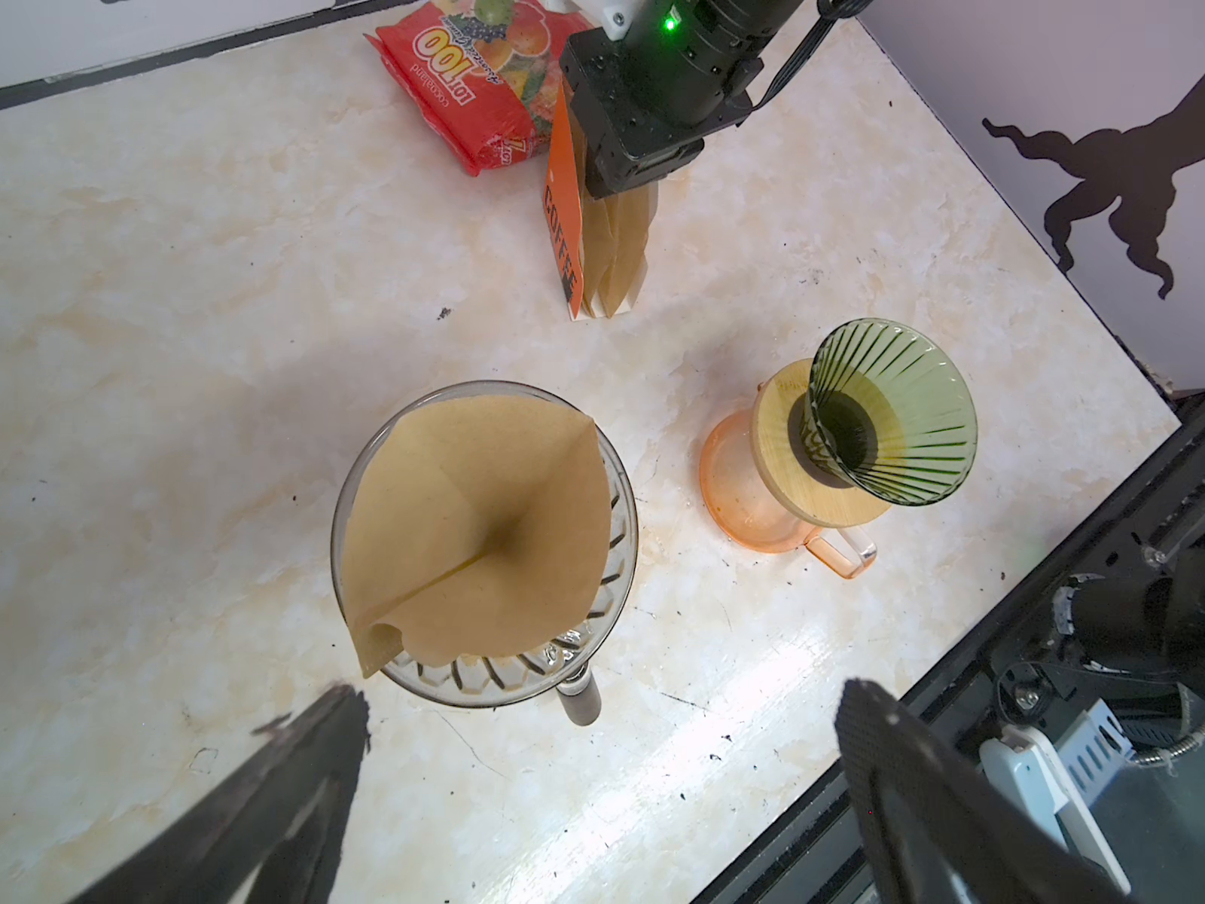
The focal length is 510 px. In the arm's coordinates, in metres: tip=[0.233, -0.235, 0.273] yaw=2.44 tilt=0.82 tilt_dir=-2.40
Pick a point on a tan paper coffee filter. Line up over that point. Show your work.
Tan paper coffee filter: pixel (477, 532)
Going straight down, the gripper lands at: (559, 677)
Error right in the picture ≈ -0.035 m
Error up in the picture ≈ 0.054 m
Picture right, in the arm's axes = (cos(yaw), sin(yaw)) = (cos(2.44), sin(2.44)) = (-0.764, 0.645)
Picture up, in the arm's axes = (-sin(yaw), cos(yaw)) = (-0.645, -0.764)
Move = error right × picture right + error up × picture up = -0.035 × (-0.764, 0.645) + 0.054 × (-0.645, -0.764) = (-0.008, -0.064) m
Target = tip + move = (0.233, -0.235) + (-0.008, -0.064) = (0.225, -0.299) m
Distance to move = √((-0.008)² + (-0.064)²) = 0.064 m
Lined up before moving (within 0.02 m)? 0.064 ≥ 0.02, so no
